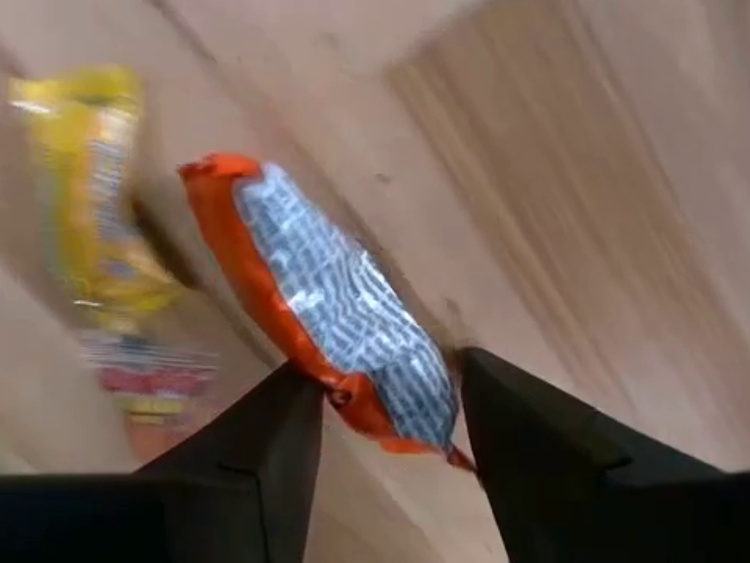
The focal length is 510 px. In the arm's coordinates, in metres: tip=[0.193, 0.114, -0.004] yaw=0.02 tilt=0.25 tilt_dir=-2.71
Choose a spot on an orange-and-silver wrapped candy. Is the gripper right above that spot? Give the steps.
Orange-and-silver wrapped candy: at (319, 297)
Spot straight below the gripper: (402, 369)
Offset right in the image ≈ -0.014 m
Offset up in the image ≈ 0.022 m
Image right, in the arm's axes = (cos(yaw), sin(yaw)) = (cos(0.02), sin(0.02)) = (1.000, 0.020)
Image up, in the arm's axes = (-sin(yaw), cos(yaw)) = (-0.020, 1.000)
Move = offset right * image right + offset up * image up = -0.014 * (1.000, 0.020) + 0.022 * (-0.020, 1.000) = (-0.014, 0.022) m
Target = tip + move = (0.193, 0.114) + (-0.014, 0.022) = (0.179, 0.136) m
Length of the move = sqrt((-0.014)^2 + 0.022^2) = 0.026 m
Lined up (within 0.02 m)? 0.026 >= 0.02, so no
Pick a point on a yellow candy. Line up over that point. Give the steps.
Yellow candy: at (94, 180)
Spot straight below the gripper: (402, 369)
Offset right in the image ≈ -0.063 m
Offset up in the image ≈ 0.038 m
Image right, in the arm's axes = (cos(yaw), sin(yaw)) = (cos(0.02), sin(0.02)) = (1.000, 0.020)
Image up, in the arm's axes = (-sin(yaw), cos(yaw)) = (-0.020, 1.000)
Move = offset right * image right + offset up * image up = -0.063 * (1.000, 0.020) + 0.038 * (-0.020, 1.000) = (-0.064, 0.037) m
Target = tip + move = (0.193, 0.114) + (-0.064, 0.037) = (0.129, 0.151) m
Length of the move = sqrt((-0.064)^2 + 0.037^2) = 0.074 m
Lined up before the move (within 0.02 m)? 0.074 >= 0.02, so no
